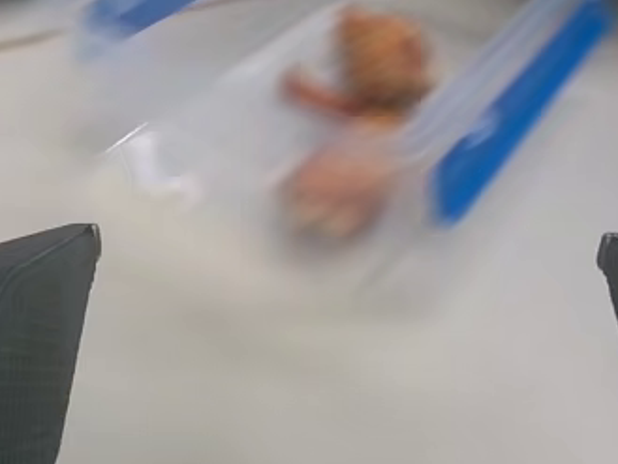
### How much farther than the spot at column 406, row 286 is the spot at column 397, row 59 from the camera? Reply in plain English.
In this image, the spot at column 397, row 59 is behind the spot at column 406, row 286 by roughly 66 mm.

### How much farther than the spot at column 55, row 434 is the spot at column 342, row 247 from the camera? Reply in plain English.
In this image, the spot at column 342, row 247 is behind the spot at column 55, row 434 by roughly 133 mm.

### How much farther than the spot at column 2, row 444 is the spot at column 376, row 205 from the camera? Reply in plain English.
In this image, the spot at column 376, row 205 is behind the spot at column 2, row 444 by roughly 153 mm.

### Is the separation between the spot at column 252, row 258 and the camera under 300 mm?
yes

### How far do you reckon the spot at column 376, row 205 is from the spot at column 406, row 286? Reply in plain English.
The estimated distance from the spot at column 406, row 286 to the spot at column 376, row 205 is 29 mm.

